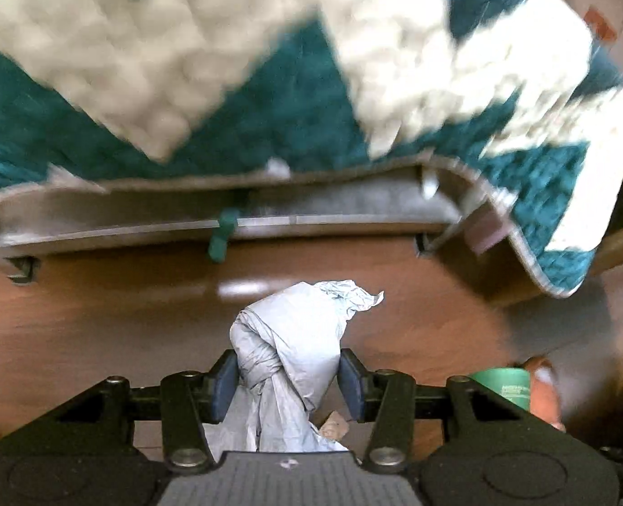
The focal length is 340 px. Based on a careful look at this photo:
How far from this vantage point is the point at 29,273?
30.5 centimetres

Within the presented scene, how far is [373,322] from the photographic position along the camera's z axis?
42.2 cm

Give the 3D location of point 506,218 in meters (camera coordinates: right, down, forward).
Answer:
(0.213, -0.041, 0.325)

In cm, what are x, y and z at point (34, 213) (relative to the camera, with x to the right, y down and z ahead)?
(-25.9, -4.4, 23.9)

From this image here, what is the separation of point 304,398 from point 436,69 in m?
0.169

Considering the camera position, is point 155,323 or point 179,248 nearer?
point 155,323

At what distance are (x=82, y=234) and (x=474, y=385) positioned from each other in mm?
315

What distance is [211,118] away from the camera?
0.155m

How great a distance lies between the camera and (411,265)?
0.472 metres

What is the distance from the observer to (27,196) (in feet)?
0.768

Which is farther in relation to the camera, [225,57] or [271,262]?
[271,262]

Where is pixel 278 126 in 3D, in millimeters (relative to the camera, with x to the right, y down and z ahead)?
(-17, -68, 172)

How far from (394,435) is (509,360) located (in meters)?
0.523

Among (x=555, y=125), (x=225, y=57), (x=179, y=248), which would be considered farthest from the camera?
(x=179, y=248)

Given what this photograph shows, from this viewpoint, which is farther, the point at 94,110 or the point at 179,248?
the point at 179,248

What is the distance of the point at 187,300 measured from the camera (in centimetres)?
36.7

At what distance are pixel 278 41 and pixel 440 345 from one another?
43.0cm

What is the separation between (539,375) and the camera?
405mm

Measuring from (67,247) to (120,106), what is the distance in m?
0.214

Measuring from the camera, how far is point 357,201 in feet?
1.154

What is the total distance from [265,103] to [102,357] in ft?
1.061

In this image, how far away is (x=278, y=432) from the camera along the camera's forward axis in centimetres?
11.5

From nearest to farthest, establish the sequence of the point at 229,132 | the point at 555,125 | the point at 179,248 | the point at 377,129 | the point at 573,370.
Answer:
the point at 229,132
the point at 377,129
the point at 555,125
the point at 179,248
the point at 573,370
